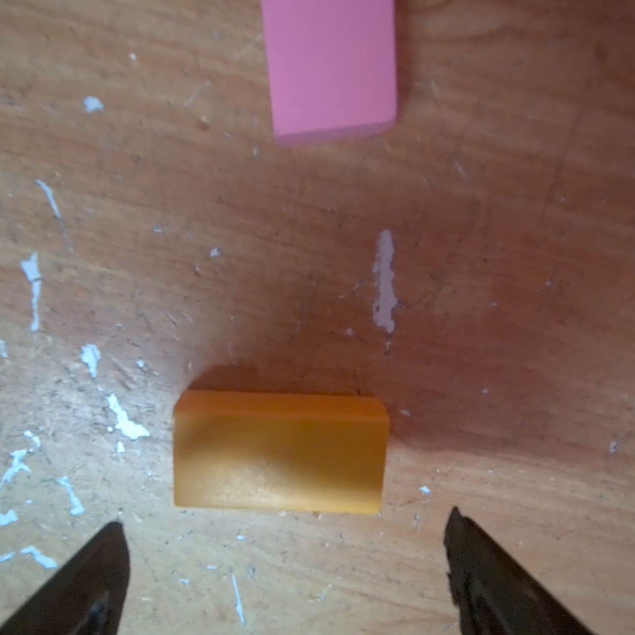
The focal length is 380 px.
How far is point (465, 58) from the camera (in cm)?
10.1
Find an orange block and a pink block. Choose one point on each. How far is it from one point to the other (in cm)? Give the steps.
Orange block: at (280, 452), depth ≈ 10.6 cm
Pink block: at (331, 63), depth ≈ 8.8 cm
Difference in the image plane ≈ 9.1 cm
Depth difference = 10.6 - 8.8 = 1.8 cm
Straight-line distance = √(difference in the image plane² + depth difference²) = √(9.1² + 1.8²) = 9.3 cm
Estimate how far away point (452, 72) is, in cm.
10.2
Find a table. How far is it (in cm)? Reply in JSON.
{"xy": [633, 231], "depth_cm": 11.1}
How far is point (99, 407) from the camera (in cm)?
12.1
